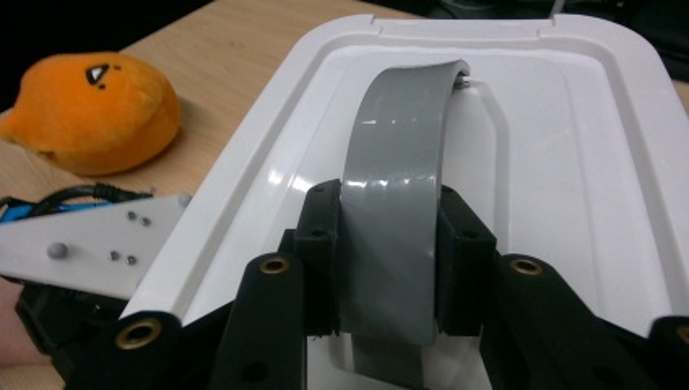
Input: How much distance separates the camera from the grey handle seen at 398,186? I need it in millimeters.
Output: Approximately 88 mm.
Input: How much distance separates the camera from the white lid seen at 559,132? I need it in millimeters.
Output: Approximately 161 mm.
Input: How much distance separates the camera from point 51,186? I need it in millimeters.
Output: Approximately 360 mm.
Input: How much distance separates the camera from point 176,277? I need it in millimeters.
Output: Approximately 109 mm.
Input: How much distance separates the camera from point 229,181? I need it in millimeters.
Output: Approximately 146 mm.
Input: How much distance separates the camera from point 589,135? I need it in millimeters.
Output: Approximately 157 mm.
